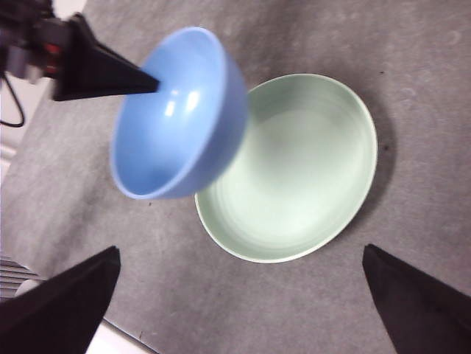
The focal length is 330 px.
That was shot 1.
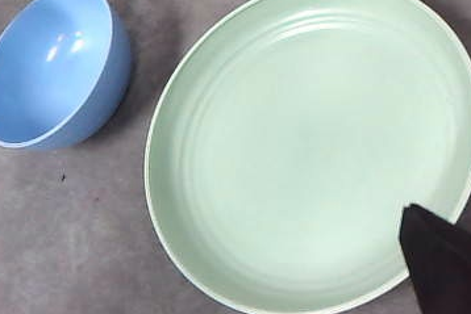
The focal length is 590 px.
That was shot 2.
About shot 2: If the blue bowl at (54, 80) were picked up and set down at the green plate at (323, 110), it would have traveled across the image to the right.
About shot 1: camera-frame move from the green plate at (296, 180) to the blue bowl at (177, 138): 11.9 cm left, 4.3 cm up and 0.1 cm back
